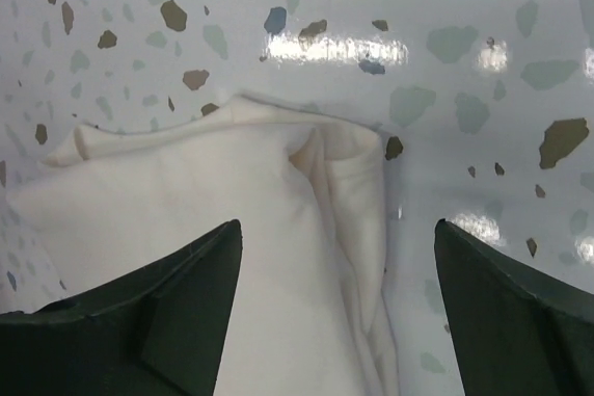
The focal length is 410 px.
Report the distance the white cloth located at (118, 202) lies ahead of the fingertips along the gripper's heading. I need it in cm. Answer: 7.7 centimetres
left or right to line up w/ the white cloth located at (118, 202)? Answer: left
